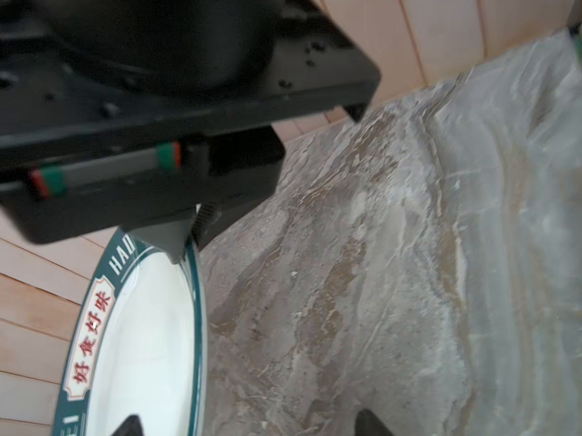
Depth order question: does pixel <386, 310> come after pixel <165, 164> going away from the camera?
[A] Yes
[B] No
=> A
What's the camera's distance to pixel <492, 294>?
[A] 24.3 centimetres
[B] 35.7 centimetres
[C] 16.5 centimetres
[D] 11.2 centimetres
=> A
At what distance from the camera does pixel <466, 108> appear?
[A] 298.2 centimetres
[B] 144.4 centimetres
[C] 33.9 centimetres
[D] 69.9 centimetres
=> C
Estimate how far from the lens pixel <437, 191> is.
[A] 30.8 centimetres
[B] 14.2 centimetres
[C] 6.5 centimetres
=> A
depth from camera for pixel <489, 191>
[A] 57.4 centimetres
[B] 28.3 centimetres
=> B
